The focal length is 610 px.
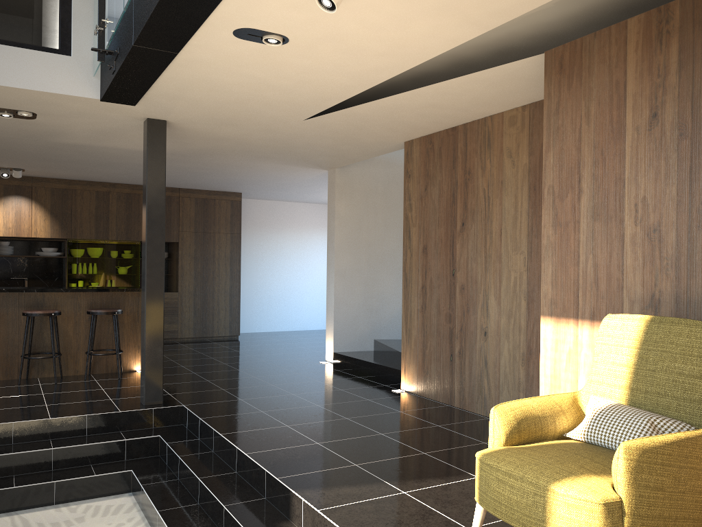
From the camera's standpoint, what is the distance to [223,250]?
36.4 ft

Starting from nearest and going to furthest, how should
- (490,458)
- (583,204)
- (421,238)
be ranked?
1. (490,458)
2. (583,204)
3. (421,238)

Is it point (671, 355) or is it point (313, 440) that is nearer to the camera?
point (671, 355)

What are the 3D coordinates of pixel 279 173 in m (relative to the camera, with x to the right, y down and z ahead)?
(-1.05, -1.44, 8.95)

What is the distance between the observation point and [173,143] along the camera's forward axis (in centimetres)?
682

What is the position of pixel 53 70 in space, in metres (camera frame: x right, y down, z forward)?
(-2.40, -1.62, 4.90)

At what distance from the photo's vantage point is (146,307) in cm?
569

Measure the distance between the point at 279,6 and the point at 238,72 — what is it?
1.17m

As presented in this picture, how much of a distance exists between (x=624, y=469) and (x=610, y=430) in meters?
0.52

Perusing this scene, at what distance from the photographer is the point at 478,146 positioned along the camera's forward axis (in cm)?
556

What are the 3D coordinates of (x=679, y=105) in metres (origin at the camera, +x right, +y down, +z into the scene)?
(1.65, -0.84, 3.07)

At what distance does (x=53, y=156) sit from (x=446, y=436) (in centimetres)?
611

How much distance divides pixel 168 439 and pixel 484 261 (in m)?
3.18

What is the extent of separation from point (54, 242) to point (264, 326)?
4198 millimetres

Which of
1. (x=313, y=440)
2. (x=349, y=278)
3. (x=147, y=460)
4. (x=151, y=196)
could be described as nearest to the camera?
(x=313, y=440)

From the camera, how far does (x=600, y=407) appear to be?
2891 millimetres

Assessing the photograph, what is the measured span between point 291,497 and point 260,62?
281 centimetres

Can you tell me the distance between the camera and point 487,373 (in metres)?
5.44

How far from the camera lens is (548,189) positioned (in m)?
3.79

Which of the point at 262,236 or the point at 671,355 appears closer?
the point at 671,355

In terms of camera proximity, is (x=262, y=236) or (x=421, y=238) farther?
(x=262, y=236)

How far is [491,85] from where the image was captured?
4.55 m

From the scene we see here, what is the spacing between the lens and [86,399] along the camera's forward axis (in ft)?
19.5
